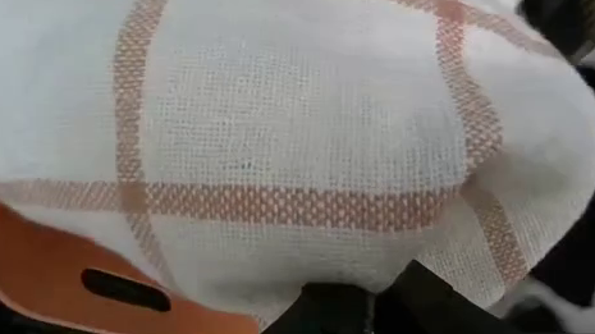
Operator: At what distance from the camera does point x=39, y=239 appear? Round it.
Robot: 21 cm or so.
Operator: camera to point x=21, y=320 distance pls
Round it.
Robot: Somewhere near 25 cm.
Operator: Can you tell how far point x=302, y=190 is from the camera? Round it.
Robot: Approximately 8 cm.
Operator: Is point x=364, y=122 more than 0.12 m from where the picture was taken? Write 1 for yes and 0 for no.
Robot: 0
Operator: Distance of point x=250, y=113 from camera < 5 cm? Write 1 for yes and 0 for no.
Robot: 0
